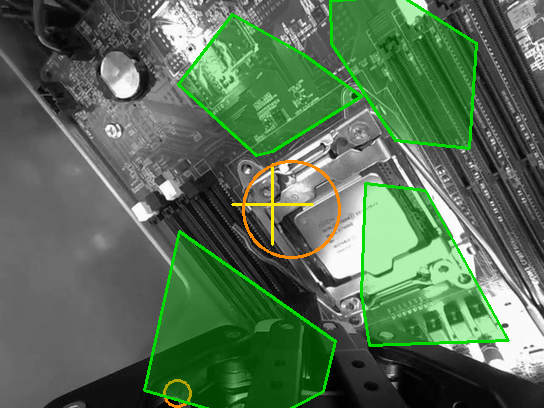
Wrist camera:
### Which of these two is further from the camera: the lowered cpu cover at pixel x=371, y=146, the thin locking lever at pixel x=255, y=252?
thin locking lever

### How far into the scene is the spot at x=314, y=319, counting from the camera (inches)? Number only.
4.8

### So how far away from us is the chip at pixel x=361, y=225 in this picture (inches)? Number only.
5.6

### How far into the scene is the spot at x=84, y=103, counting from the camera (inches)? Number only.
6.4

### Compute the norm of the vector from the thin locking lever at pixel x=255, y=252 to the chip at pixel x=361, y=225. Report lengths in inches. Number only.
2.2

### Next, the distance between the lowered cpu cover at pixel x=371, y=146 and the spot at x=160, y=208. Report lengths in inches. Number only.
3.8

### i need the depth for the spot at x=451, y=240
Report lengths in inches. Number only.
5.6

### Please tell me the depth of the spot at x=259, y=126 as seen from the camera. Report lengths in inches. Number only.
5.7

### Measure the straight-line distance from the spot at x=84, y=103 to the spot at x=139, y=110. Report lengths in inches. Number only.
1.2

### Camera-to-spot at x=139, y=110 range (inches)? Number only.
6.1

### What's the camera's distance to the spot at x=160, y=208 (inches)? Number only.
6.0

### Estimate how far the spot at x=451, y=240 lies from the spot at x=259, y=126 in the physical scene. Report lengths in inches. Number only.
3.8

